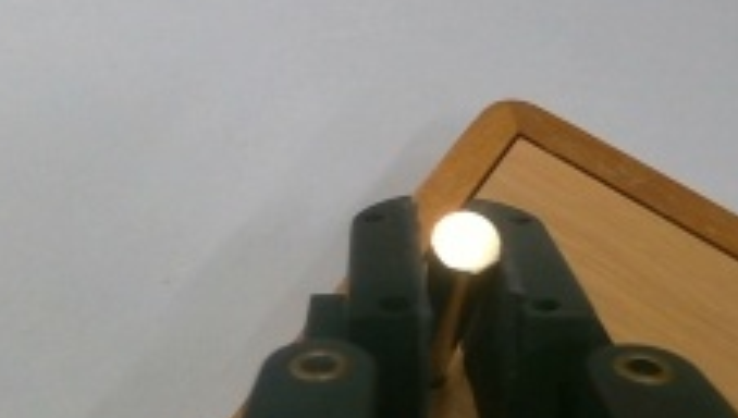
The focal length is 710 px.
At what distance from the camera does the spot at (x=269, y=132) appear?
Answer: 16.3 cm
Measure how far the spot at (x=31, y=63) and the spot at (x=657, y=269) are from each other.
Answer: 14.2 cm
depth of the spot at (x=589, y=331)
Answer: 7.8 cm
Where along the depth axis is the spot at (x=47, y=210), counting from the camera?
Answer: 14.6 cm
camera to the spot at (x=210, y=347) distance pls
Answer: 13.2 cm
